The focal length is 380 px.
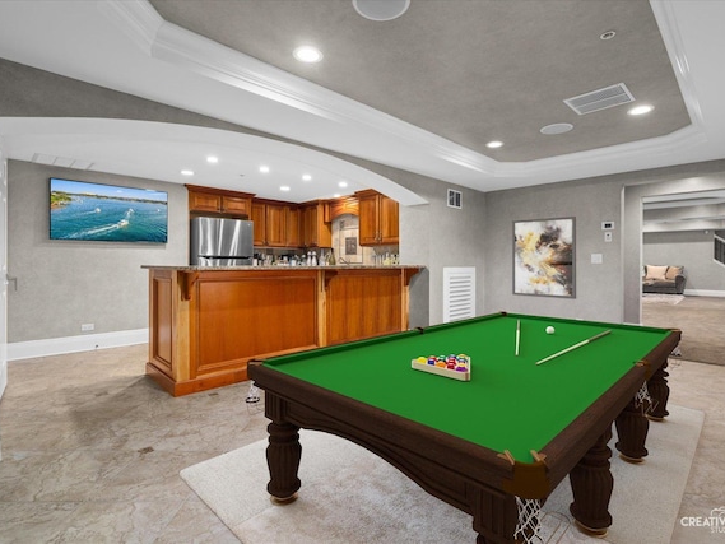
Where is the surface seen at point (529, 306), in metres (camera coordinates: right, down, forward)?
(2.57, 0.53, 5.75)

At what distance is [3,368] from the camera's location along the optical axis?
342 cm

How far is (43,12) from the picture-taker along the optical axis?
1.88 m

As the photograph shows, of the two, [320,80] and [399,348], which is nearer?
[399,348]

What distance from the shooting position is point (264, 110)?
116 inches

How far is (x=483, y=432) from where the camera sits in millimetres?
1032

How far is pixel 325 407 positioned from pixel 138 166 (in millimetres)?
5114

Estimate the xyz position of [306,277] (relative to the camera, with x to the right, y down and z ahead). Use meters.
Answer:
(-0.61, 0.06, 4.15)

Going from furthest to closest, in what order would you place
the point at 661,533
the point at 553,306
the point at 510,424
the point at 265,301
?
1. the point at 553,306
2. the point at 265,301
3. the point at 661,533
4. the point at 510,424

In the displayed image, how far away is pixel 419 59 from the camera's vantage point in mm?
2489

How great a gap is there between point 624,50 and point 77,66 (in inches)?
134

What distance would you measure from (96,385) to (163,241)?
2816 mm

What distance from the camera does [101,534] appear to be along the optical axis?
1.59 metres

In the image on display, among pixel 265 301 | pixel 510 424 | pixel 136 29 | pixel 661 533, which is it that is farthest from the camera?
pixel 265 301

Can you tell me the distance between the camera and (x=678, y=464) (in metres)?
2.07

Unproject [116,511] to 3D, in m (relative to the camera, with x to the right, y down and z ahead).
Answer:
(-1.11, 1.08, 1.74)

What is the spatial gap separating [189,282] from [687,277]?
603 inches

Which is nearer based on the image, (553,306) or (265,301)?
(265,301)

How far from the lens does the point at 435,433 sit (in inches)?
40.2

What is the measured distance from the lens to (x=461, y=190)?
226 inches

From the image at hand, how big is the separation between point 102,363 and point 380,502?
4007 mm

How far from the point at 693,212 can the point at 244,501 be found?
13541 millimetres

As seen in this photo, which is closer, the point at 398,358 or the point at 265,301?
the point at 398,358
